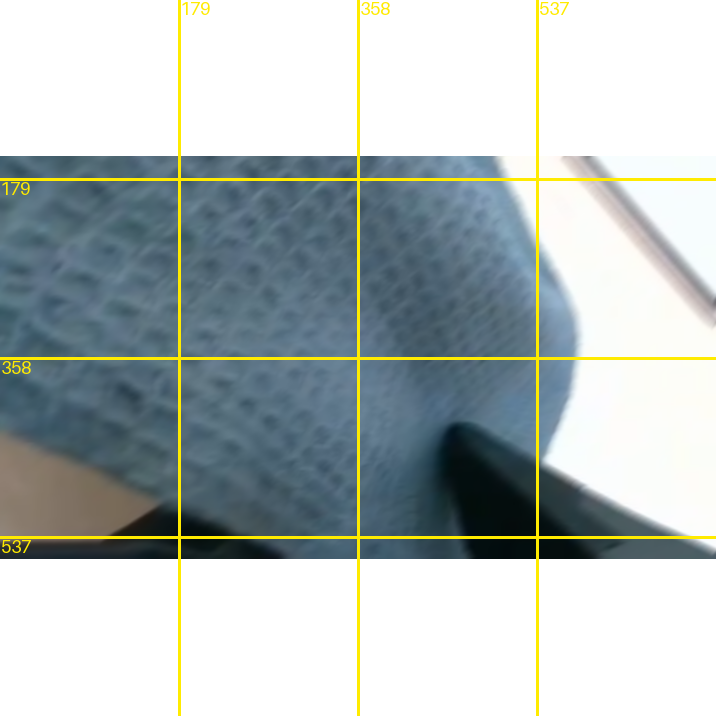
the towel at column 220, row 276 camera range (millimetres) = 68
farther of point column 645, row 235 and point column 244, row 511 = point column 645, row 235
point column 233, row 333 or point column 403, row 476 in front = point column 233, row 333
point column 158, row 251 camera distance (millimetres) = 61
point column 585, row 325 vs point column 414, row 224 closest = point column 414, row 224
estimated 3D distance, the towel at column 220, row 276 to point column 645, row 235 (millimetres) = 217
